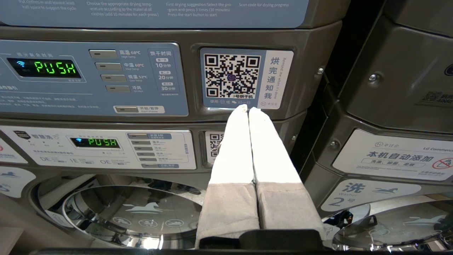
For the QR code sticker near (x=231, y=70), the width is 60 millimeters.
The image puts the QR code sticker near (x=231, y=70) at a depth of 258 millimeters.
